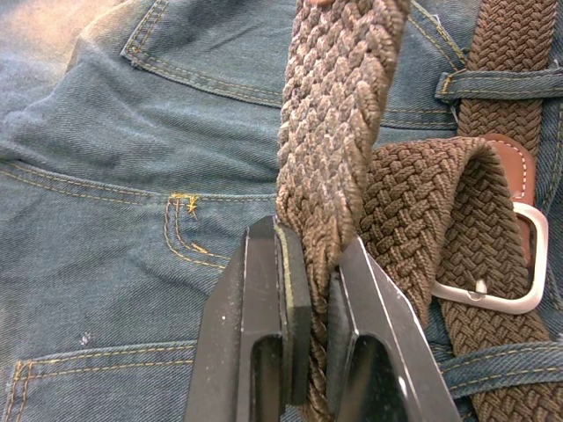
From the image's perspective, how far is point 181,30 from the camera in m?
0.227

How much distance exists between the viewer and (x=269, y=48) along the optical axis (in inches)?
8.99

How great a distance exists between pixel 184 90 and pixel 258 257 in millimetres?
184

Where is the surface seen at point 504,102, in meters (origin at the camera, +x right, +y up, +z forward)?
(0.106, 0.051, 0.161)

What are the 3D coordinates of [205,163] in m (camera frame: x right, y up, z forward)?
(-0.041, 0.026, 0.190)

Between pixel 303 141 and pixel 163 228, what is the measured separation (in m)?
0.125

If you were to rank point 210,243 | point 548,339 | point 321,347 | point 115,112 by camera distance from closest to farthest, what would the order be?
point 321,347, point 548,339, point 210,243, point 115,112

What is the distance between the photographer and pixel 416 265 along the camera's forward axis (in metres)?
0.099

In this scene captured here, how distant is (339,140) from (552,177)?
5.19 inches

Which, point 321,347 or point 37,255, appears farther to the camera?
point 37,255

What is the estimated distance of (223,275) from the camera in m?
0.066

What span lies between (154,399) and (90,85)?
175 mm

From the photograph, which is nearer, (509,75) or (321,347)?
(321,347)

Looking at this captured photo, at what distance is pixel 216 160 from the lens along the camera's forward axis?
0.189 metres

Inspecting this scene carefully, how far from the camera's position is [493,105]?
0.163 meters

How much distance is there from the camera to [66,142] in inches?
7.74

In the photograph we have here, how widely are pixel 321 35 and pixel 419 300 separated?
7.7cm

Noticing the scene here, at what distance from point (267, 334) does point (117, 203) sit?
165mm

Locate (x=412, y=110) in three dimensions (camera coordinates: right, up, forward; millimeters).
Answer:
(70, 54, 183)

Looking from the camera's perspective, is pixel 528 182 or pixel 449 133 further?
pixel 449 133

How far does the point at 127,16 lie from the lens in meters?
0.221

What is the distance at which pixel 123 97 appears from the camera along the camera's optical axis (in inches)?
8.35

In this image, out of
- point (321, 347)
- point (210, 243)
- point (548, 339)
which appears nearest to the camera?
point (321, 347)
